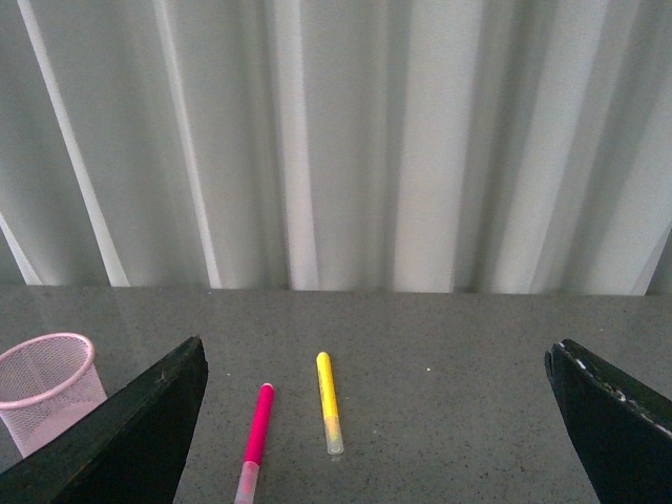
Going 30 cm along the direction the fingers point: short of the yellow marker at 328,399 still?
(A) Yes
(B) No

B

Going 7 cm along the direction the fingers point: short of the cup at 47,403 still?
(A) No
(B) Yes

B

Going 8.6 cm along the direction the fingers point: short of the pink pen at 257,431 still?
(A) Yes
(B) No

A

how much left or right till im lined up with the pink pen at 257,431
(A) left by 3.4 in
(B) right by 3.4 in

A

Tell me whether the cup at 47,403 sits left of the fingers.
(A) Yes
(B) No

A

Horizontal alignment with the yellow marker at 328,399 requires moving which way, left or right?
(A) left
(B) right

A

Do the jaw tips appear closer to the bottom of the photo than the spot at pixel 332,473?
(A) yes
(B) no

B

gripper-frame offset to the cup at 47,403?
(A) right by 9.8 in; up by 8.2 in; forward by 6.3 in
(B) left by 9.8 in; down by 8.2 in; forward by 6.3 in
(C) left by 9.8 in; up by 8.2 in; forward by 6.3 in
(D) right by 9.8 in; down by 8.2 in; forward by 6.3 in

B

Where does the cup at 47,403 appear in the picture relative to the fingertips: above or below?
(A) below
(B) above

A

